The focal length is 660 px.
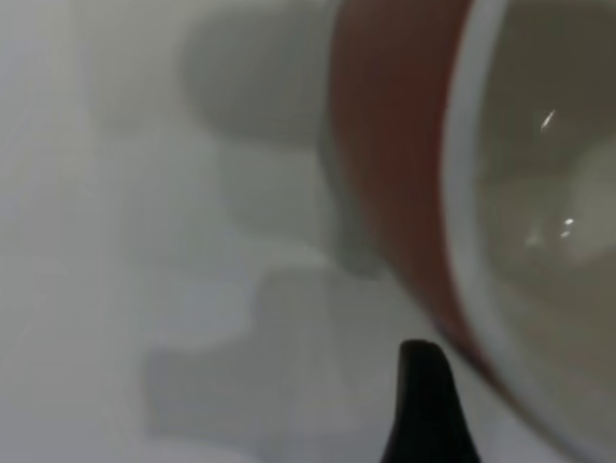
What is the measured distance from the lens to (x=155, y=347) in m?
0.182

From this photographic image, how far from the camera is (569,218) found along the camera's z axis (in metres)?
0.175

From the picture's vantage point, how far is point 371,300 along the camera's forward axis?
0.587 feet

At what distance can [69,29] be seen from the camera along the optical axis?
16.2 centimetres

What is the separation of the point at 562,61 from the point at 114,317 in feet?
0.440

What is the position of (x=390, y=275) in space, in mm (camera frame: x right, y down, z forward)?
(22, 12, 177)

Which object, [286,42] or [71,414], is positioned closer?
[286,42]

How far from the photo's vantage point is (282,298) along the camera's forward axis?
17.9 cm

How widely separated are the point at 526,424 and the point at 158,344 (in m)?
0.106

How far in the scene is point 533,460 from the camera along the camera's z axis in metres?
0.191

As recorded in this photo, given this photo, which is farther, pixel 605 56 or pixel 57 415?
pixel 57 415

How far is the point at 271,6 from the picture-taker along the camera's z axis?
161mm

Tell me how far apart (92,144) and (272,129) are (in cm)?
4.6

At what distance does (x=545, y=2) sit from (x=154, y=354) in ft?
0.446

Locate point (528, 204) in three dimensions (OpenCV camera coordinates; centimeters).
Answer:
(5.8, -0.7, 17.4)

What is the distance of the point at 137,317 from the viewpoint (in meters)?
0.180

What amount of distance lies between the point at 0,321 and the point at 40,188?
3.9 centimetres

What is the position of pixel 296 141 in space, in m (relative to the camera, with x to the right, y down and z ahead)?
(-0.003, -0.023, 0.168)

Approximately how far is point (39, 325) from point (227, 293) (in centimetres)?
5.2

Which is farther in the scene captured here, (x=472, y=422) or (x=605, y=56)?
(x=472, y=422)

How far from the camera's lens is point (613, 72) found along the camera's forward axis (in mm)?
165
